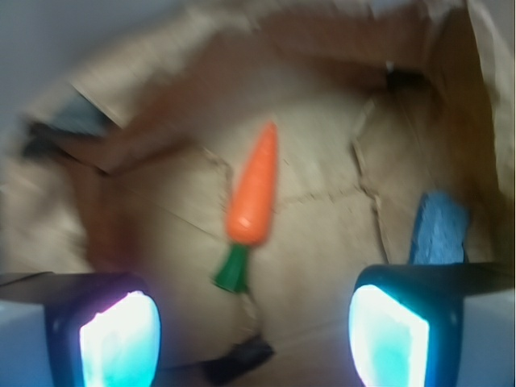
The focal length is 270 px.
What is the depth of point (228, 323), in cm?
18.4
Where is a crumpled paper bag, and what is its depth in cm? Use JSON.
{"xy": [154, 202], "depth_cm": 20.3}
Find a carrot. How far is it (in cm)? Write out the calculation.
Pixel: (254, 189)
Opposite edges: (230, 201), (272, 214)
Apparent span = √((272 − 230)² + (214 − 201)²) = 44 px
True span ≈ 3.1 cm
Depth = focal length × true span / apparent span = 270 × 3.1 / 44 = 19.0 cm
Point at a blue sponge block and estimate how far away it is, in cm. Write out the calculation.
Pixel: (439, 230)
Opposite edges: (414, 226), (466, 231)
Apparent span = √((466 − 414)² + (231 − 226)²) = 52 px
True span ≈ 3.3 cm
Depth = focal length × true span / apparent span = 270 × 3.3 / 52 = 17.1 cm
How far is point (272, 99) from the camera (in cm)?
20.7
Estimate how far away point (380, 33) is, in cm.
12.9
